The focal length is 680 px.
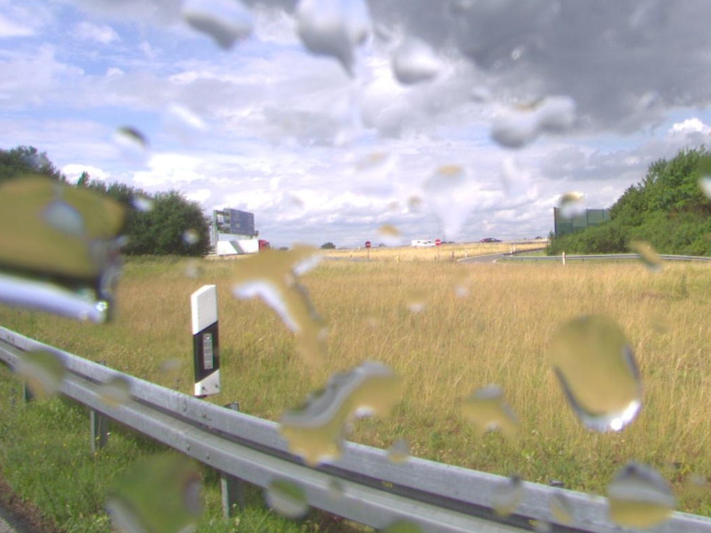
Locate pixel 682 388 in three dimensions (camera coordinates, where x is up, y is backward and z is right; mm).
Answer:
(-1390, -7573, 3862)

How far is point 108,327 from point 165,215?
61.6 metres

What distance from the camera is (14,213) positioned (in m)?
60.5

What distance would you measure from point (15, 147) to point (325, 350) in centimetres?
6910

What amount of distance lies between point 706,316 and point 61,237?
61.8 m

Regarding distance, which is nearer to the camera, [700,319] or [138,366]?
[138,366]

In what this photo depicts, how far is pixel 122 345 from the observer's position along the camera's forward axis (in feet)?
35.2

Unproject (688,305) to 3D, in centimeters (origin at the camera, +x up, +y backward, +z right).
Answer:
(-113, -1938, 1008)

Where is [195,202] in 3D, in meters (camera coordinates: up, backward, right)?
(6.46, -74.63, -16.42)

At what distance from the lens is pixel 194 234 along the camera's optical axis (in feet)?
243

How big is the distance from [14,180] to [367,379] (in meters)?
60.4

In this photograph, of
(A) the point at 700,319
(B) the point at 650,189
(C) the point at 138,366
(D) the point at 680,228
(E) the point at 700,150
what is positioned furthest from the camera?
(B) the point at 650,189

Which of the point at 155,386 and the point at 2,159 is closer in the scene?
the point at 155,386

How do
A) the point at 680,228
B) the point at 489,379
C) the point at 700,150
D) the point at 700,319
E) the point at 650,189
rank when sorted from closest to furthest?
the point at 489,379 < the point at 700,319 < the point at 680,228 < the point at 700,150 < the point at 650,189

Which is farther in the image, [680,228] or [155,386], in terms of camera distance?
[680,228]

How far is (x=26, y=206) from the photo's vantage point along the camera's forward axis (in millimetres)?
60933

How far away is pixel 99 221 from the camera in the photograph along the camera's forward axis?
2757 inches

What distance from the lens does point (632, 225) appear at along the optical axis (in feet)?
248

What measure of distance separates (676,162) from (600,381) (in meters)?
69.7

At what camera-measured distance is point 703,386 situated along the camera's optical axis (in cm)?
817

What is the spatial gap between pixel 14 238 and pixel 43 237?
3249 mm

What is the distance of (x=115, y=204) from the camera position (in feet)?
244

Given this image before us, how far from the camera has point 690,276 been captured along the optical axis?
990 inches
